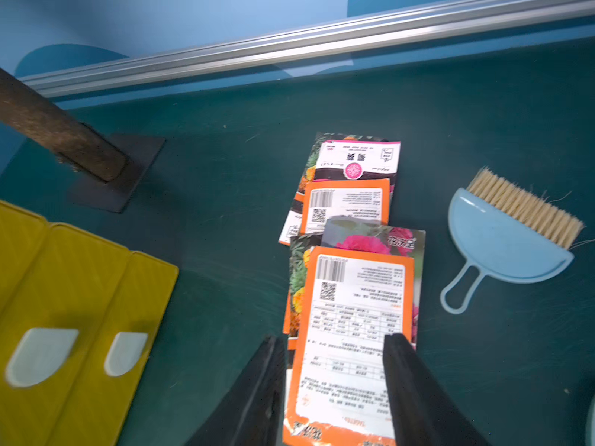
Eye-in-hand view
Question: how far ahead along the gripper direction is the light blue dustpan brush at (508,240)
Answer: 6.8 inches

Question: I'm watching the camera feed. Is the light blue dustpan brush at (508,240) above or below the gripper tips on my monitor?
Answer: above

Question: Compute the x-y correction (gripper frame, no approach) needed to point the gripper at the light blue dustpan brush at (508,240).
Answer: right 7.5 inches, down 2.3 inches

